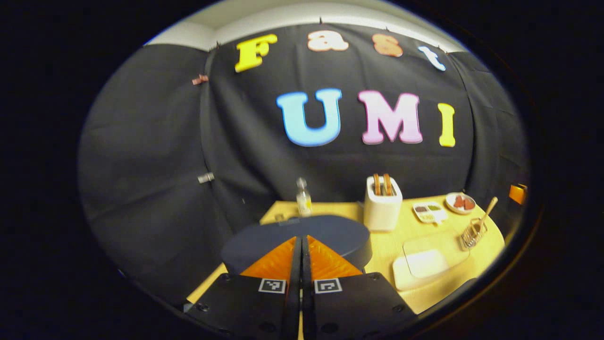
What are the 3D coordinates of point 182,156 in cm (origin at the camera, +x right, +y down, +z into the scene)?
(-66.4, -9.9, 63.4)

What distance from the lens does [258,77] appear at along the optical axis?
68.0 centimetres

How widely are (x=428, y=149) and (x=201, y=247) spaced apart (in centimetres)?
144.1

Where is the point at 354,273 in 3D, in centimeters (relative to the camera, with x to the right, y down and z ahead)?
(3.2, 7.2, 7.1)

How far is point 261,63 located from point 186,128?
2.018 ft

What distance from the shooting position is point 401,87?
1.752 feet

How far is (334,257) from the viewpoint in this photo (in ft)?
0.312

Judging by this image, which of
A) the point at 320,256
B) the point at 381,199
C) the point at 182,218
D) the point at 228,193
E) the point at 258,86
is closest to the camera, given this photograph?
the point at 320,256

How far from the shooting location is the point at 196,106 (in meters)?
0.690

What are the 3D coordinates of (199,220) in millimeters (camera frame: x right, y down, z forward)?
(-604, 317, 689)

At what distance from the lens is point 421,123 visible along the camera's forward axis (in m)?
0.580

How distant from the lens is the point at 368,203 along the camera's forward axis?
504mm

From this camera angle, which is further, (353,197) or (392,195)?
(353,197)

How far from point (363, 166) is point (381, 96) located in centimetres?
42.9

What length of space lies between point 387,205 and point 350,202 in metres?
0.360

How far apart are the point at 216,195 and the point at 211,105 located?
66.6 centimetres

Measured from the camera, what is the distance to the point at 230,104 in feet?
2.389

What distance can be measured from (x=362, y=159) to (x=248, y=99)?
0.729 m

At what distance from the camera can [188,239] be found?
569mm

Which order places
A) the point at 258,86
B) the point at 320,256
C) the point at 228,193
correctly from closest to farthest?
the point at 320,256 < the point at 258,86 < the point at 228,193

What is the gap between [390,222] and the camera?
45.2 centimetres

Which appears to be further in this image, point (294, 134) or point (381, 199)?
point (294, 134)

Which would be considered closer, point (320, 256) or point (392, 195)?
point (320, 256)
